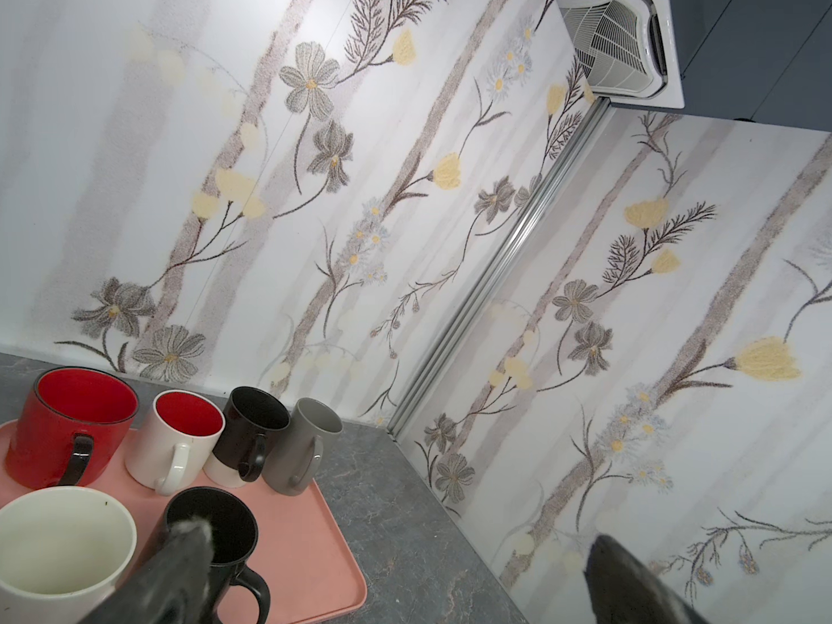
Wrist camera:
Question: As seen in the picture, which way should the gripper move horizontally to make room between itself and the black mug located at (256,434)?
Answer: right

Question: Compared with the white mug located at (177,437), is the gripper farther left? Answer yes or no.
Answer: No

